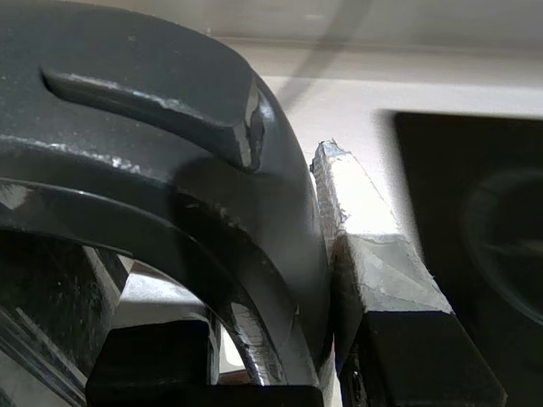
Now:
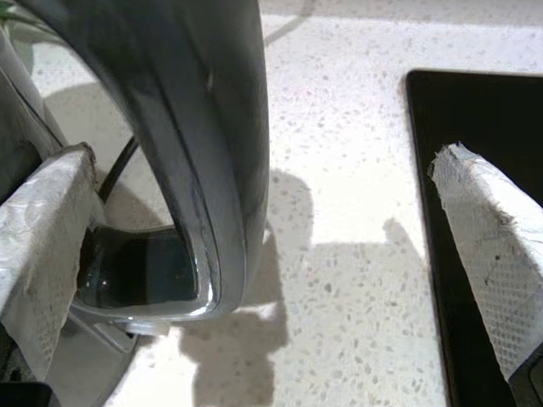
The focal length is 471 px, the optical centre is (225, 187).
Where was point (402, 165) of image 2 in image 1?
[388, 163]
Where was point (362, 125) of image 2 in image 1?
[363, 143]
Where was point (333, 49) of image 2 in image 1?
[342, 99]
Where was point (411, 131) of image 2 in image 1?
[391, 145]
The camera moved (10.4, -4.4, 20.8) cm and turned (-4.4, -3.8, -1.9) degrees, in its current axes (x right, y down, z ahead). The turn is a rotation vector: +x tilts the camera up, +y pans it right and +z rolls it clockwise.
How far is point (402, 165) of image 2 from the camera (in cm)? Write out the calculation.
In image 1: (388, 163)
Lens distortion: small
With the camera's turn undone = (388, 163) rotated by (4.4, 3.8, 1.9) degrees = (426, 132)
Disparity in y = 132 − 165 = -33 px
Pixels from centre = 132 − 187 = -55 px
Depth = (focal length × move down − pixels from centre × move ahead) / disparity = (471 × (-4.4) − (-55) × 20.8) / (-33) = (-2072.4 − (-1144)) / (-33) = -928.4 / (-33) = 28.1 cm
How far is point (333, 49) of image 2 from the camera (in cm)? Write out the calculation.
In image 1: (342, 99)
Lens distortion: small
With the camera's turn undone = (342, 99) rotated by (4.4, 3.8, 1.9) degrees = (382, 63)
Disparity in x = 382 − 333 = 49 px
Pixels from centre = 382 − 225 = 157 px
Depth = (focal length × move right − pixels from centre × move ahead) / disparity = (471 × 10.4 − 157 × 20.8) / 49 = (4898.4 − 3265.6) / 49 = 1632.8 / 49 = 33.3 cm
